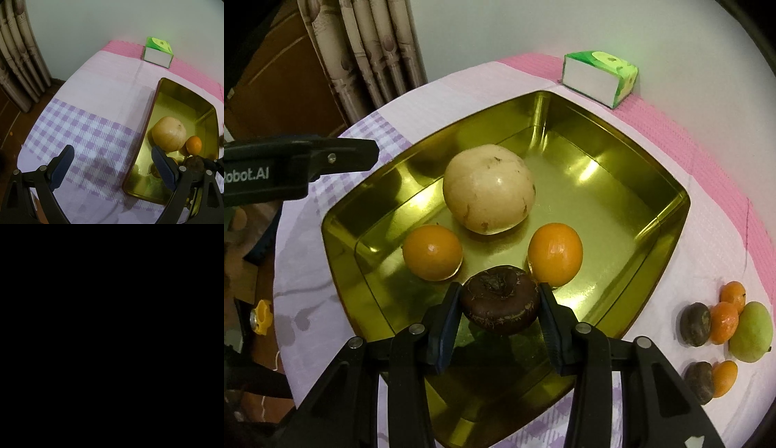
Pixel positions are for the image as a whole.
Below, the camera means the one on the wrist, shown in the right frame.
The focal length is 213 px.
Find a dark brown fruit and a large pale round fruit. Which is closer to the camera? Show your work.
Dark brown fruit: at (500, 303), depth: about 9.5 cm
Large pale round fruit: at (487, 188), depth: about 12.2 cm
Compare the depths: 9.5 < 12.2
Closer to the camera: dark brown fruit
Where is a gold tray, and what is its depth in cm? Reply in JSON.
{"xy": [672, 220], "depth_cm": 13.2}
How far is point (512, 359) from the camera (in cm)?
12.0
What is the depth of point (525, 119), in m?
0.193
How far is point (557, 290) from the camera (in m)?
0.139
